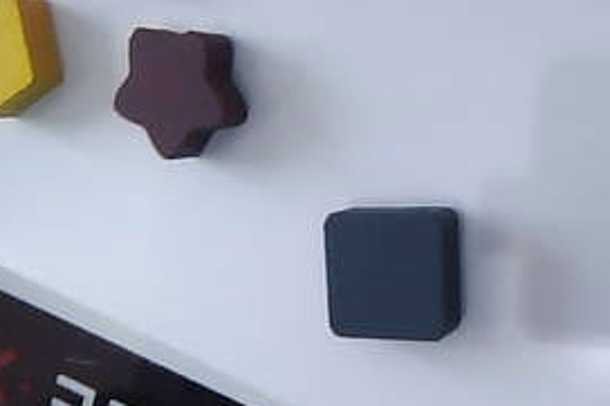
To grasp the navy cube at (393, 256), what opening width is needed, in centimetres? Roughly is fine.
3 centimeters
what is distance of the navy cube at (393, 256) to the camera
[A] 6 centimeters
[B] 25 centimeters
[C] 49 centimeters
[D] 12 centimeters
[B]
